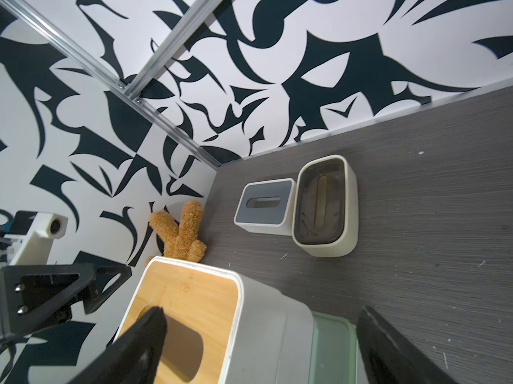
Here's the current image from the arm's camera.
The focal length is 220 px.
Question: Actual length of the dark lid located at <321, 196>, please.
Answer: 18.0 cm.

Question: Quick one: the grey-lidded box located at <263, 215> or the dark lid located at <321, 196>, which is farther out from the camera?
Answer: The grey-lidded box.

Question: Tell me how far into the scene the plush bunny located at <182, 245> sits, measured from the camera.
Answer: 69.9 cm.

